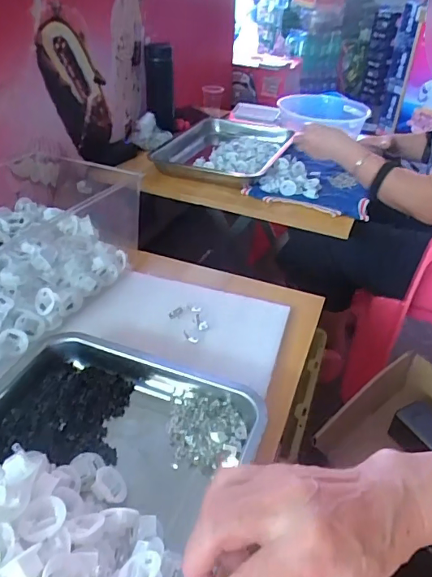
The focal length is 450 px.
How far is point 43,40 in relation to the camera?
0.846 meters

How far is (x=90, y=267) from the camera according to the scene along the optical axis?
65.0cm

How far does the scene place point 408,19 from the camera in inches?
87.65

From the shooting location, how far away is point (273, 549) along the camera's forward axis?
0.236 metres

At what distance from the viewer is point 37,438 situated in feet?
1.459

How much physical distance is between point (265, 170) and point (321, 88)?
1860 mm

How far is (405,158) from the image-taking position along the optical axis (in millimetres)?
1093

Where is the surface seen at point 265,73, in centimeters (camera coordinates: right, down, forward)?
(16.0, -68.7, 145.3)

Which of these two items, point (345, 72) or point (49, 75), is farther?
point (345, 72)

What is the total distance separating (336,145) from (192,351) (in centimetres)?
62.5

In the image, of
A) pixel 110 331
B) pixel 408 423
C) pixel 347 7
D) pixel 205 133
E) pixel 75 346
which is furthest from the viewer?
pixel 347 7

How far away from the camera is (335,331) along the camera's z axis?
1.119m

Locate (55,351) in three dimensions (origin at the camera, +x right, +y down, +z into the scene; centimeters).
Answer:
(-18.5, 7.3, 52.4)

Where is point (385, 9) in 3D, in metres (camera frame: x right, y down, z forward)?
(0.833, -1.372, 2.234)

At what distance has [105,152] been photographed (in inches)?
41.38

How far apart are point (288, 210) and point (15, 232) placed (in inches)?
20.21

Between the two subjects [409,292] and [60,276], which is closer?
[60,276]

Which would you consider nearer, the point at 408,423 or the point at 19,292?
the point at 19,292

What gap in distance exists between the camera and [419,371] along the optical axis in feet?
2.583

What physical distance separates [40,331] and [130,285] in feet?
0.500

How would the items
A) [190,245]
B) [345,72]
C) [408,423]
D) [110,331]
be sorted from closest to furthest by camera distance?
1. [110,331]
2. [408,423]
3. [190,245]
4. [345,72]

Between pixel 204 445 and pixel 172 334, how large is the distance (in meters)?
0.180

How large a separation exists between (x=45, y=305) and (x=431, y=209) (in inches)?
26.78
